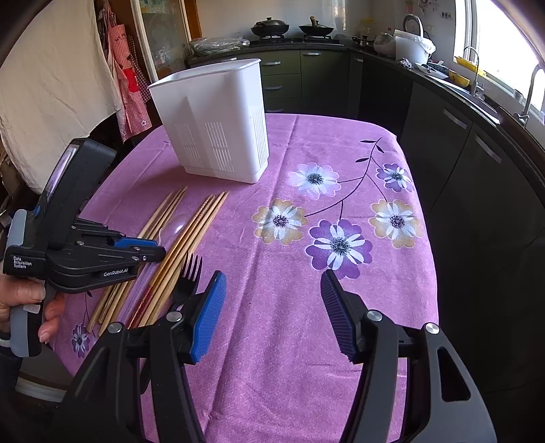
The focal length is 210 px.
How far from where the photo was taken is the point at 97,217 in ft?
0.939

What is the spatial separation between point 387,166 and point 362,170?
4.8 centimetres

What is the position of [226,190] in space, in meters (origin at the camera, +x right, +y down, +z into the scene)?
(-0.062, -0.048, 0.284)

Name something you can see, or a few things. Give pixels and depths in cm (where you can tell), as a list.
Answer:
- fork [190,269]: 21.2 cm
- cloth [51,85]

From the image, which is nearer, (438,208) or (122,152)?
(438,208)

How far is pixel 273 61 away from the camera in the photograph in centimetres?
127.3

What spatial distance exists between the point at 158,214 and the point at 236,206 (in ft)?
0.385

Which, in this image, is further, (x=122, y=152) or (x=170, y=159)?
(x=122, y=152)

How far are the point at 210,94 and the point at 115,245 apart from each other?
0.615 feet

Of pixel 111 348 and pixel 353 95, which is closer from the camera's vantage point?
pixel 111 348

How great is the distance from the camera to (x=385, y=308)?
0.167 m

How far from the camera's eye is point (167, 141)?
40.9 cm

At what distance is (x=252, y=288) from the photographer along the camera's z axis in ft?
0.643

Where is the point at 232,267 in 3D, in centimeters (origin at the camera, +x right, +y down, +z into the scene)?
(-4.0, 4.4, 21.2)

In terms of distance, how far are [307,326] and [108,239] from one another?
226mm

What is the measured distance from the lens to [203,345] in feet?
0.223

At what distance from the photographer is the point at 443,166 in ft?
1.918

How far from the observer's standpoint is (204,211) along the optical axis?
0.260 metres
